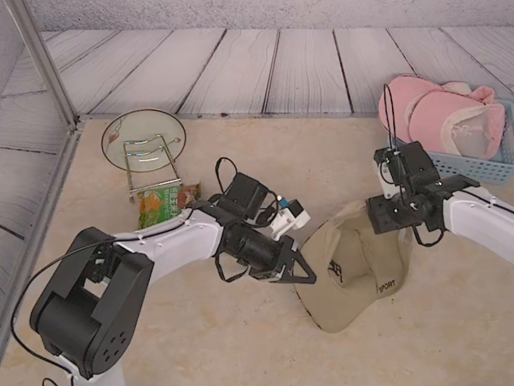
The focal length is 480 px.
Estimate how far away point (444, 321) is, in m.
0.892
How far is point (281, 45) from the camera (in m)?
1.110
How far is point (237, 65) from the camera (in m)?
1.150
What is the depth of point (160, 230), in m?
0.591
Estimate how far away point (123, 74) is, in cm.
117.6
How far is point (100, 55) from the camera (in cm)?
113.1
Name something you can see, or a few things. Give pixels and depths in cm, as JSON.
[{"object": "metal wire plate rack", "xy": [133, 188], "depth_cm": 105.9}, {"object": "pale green ceramic plate", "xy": [143, 139], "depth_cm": 101.1}]
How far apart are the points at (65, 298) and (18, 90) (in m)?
0.700
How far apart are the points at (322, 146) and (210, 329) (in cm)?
51.1
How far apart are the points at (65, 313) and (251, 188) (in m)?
0.347
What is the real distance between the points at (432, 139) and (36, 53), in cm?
92.5
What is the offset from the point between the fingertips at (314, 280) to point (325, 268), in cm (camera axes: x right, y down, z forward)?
2.3, -1.4, 3.0
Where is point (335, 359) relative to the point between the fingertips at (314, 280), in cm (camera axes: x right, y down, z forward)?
3.9, 14.4, 1.6
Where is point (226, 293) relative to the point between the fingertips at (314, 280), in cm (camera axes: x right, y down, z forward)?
-16.2, 5.1, 9.2
